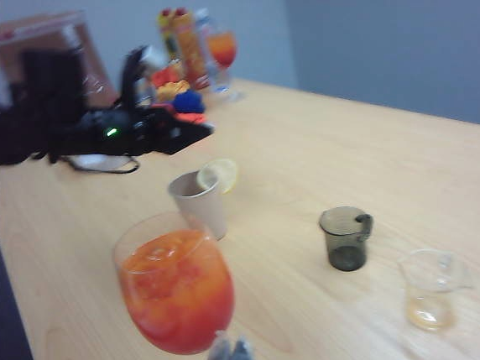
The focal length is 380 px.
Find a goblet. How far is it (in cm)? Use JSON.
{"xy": [175, 286], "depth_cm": 24.1}
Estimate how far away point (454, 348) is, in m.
0.37
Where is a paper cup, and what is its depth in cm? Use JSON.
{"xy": [200, 205], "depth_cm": 52.0}
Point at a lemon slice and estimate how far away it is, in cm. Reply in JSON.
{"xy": [217, 174], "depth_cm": 54.6}
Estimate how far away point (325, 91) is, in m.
2.13
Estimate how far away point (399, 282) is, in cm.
44.5
